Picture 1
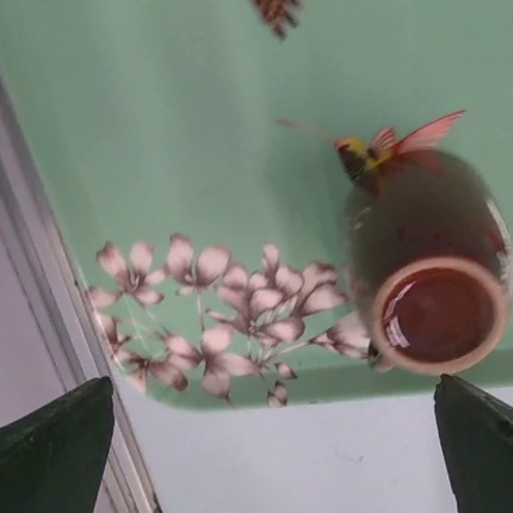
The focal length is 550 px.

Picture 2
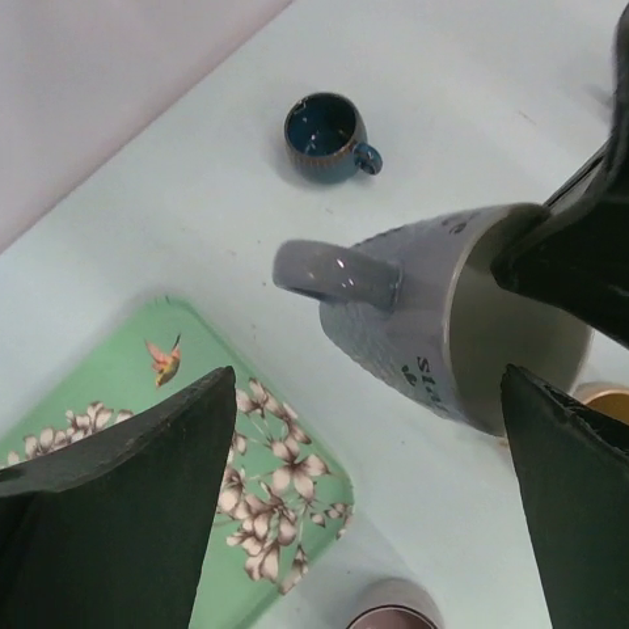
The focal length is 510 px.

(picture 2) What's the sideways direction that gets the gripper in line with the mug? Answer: right
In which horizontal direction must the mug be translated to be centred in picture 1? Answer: left
